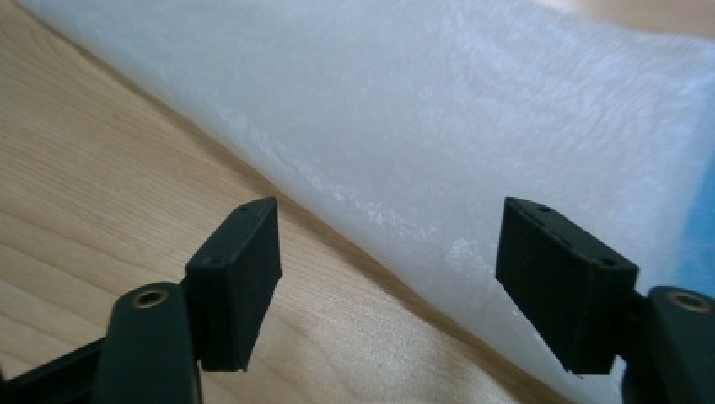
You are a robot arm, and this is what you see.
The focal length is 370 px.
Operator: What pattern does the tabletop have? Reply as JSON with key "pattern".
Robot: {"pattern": "wood grain"}
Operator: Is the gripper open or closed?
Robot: Open
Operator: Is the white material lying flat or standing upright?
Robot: Lying flat
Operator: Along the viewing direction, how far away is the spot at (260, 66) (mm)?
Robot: The depth is 203 mm.
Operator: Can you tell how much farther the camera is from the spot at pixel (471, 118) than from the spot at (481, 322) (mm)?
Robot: By about 58 mm.
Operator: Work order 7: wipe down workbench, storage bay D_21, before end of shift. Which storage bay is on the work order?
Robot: The work order lists storage bay D_21.
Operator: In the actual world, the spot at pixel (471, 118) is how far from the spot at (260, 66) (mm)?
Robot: Straight line: 117 mm.
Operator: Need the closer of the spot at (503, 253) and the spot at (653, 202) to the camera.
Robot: the spot at (503, 253)
